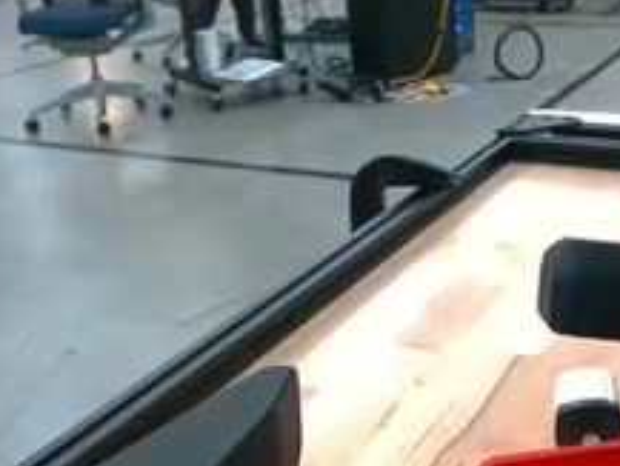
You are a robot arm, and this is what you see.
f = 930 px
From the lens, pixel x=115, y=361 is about 7 feet away.
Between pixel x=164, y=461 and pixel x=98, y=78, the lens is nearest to pixel x=164, y=461.
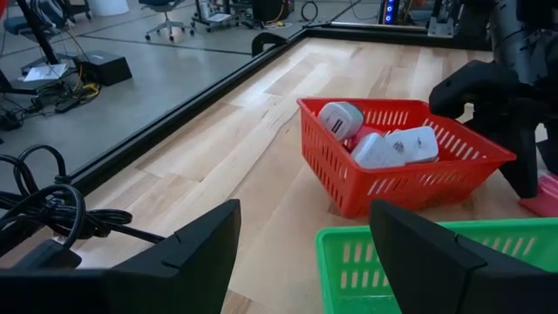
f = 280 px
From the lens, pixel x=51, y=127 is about 7 feet away.
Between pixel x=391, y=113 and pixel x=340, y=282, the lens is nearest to pixel x=340, y=282.
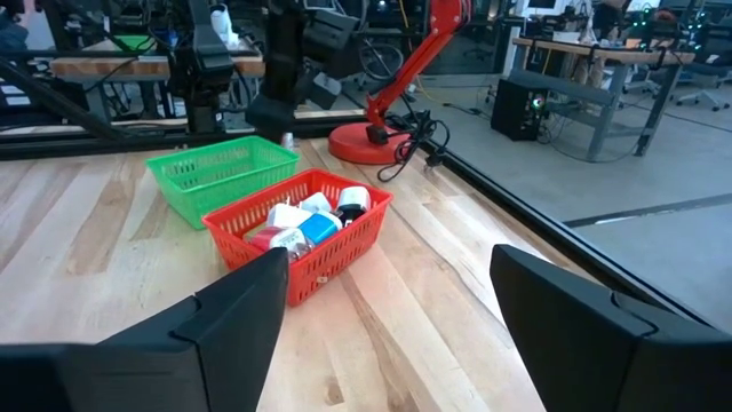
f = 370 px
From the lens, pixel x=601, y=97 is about 10 feet away.
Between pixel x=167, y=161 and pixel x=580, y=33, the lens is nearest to pixel x=167, y=161.
